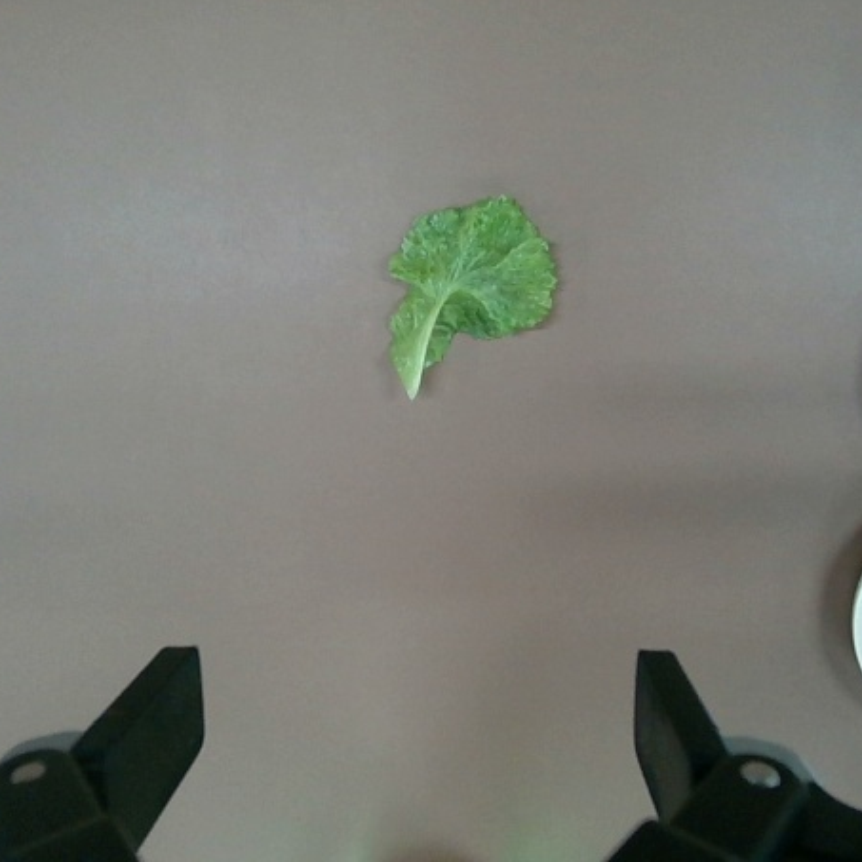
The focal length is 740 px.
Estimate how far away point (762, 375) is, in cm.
61.2
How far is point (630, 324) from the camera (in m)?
0.61
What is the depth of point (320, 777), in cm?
67.4
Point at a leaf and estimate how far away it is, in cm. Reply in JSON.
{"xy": [478, 267], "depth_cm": 58.7}
